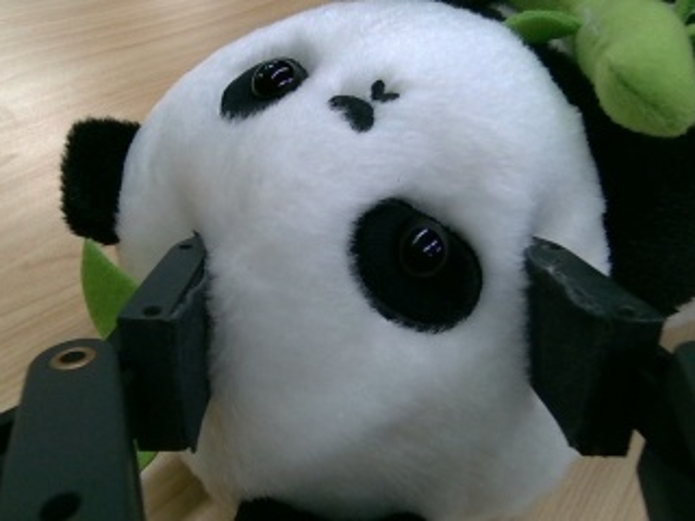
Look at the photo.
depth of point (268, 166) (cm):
9.1
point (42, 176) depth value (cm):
18.9
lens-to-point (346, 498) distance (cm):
8.2
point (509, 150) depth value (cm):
9.2
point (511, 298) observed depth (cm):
8.3
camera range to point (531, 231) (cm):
8.7
